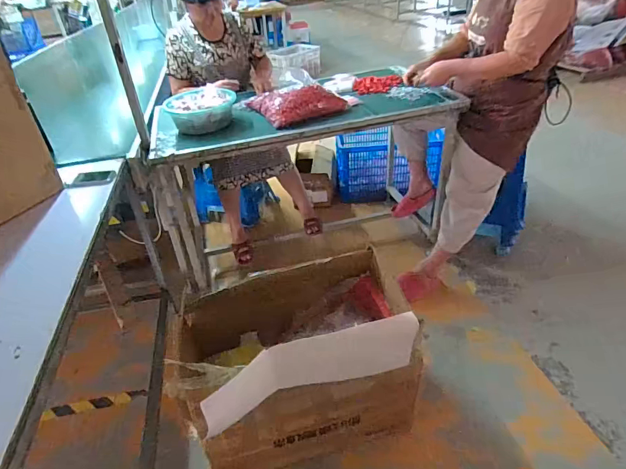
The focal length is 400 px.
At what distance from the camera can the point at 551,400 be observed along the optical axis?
1382 millimetres

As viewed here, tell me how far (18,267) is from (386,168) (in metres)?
1.95

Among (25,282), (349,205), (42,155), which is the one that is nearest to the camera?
(25,282)

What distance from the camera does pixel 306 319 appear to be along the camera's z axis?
1380 mm

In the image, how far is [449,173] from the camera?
5.903 ft

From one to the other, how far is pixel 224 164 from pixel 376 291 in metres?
1.03

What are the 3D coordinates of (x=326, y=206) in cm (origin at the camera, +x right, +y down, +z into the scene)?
(7.8, -18.2, 264.0)

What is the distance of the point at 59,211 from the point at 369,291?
100.1 centimetres

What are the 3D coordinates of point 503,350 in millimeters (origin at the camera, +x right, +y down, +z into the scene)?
(699, 430, 1567)

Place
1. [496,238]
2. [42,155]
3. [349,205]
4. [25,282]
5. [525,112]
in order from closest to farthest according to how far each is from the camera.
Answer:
[25,282] → [42,155] → [525,112] → [496,238] → [349,205]

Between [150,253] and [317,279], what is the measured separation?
75.1 cm

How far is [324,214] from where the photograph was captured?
8.683ft

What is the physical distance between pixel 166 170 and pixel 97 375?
0.86m

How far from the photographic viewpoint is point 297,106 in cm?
156.8

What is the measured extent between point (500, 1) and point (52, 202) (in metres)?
1.72

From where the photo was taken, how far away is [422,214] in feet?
7.20

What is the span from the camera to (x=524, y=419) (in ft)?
4.47

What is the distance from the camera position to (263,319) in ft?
4.60

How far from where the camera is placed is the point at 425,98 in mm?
1687

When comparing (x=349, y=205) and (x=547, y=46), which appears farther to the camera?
(x=349, y=205)

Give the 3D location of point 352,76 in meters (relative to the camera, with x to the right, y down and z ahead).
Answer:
(0.189, -0.776, 2.009)

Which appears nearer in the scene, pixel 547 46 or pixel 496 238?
pixel 547 46
